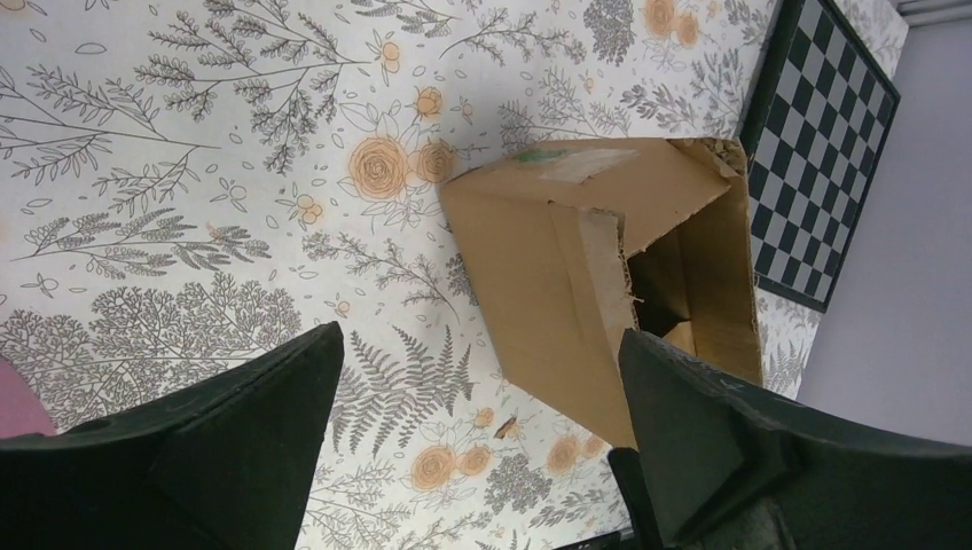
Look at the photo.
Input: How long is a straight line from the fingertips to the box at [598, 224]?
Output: Approximately 9.6 cm.
